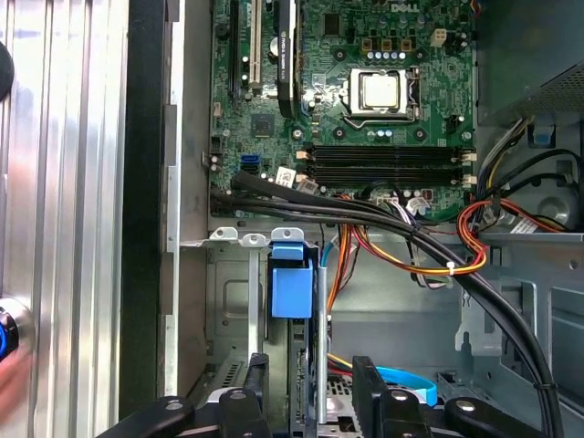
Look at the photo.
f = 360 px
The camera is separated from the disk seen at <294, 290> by 19 centimeters.
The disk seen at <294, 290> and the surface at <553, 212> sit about 29 centimeters from each other.
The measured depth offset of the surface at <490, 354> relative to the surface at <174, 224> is 10 centimeters.
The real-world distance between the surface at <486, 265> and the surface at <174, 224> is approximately 26 centimeters.
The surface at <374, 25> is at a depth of 34 centimeters.
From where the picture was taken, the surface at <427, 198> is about 33 centimeters away.
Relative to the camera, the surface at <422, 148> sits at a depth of 33 centimeters.
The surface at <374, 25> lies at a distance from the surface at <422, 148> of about 13 centimeters.
